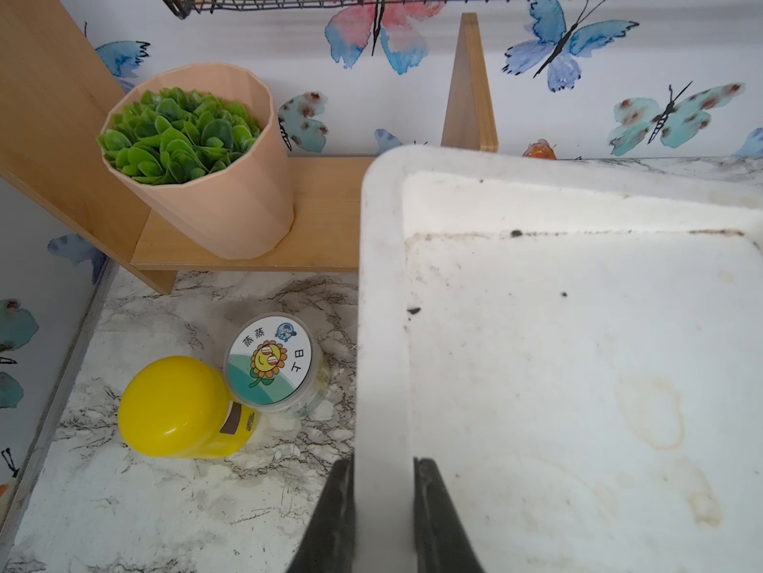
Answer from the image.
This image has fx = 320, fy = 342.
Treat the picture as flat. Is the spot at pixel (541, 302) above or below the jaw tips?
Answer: above
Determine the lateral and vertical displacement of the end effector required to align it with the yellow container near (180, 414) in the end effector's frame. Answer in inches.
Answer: left 5.9 / down 3.9
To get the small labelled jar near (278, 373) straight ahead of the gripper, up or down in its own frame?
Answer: down
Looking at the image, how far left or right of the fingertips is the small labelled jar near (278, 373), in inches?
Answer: left 3.4
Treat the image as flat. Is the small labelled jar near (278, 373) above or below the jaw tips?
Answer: above
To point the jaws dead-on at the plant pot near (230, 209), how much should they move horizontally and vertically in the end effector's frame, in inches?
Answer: left 4.7 / up 1.0
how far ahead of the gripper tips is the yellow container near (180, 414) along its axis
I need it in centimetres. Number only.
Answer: 11.4
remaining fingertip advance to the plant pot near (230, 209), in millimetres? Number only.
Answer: 193
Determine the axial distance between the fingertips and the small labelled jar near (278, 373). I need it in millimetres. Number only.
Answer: 157
